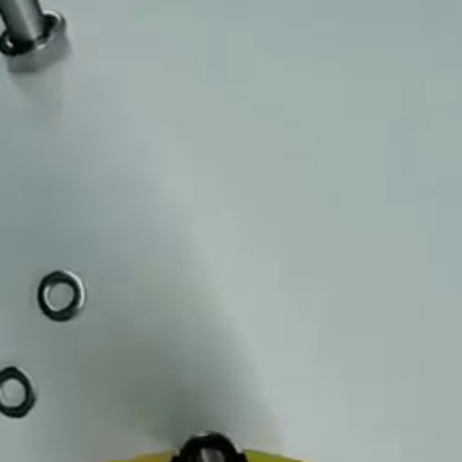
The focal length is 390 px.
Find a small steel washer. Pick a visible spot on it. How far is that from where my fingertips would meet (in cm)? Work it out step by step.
Where the fingertips would meet: at (223, 441), depth ≈ 12.8 cm
Small steel washer: at (63, 278), depth ≈ 14.3 cm
Forward = object depth − fingertip depth = 14.3 − 12.8 = 1.5 cm
Right of the fingertips ≈ -5.9 cm
Down from the fingertips ≈ -5.7 cm
Distance = √(forward² + right² + down²) = √(1.5² + (-5.9)² + (-5.7)²) = 8.3 cm
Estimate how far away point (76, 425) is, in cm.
13.0
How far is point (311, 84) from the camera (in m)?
0.164
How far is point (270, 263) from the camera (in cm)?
14.4
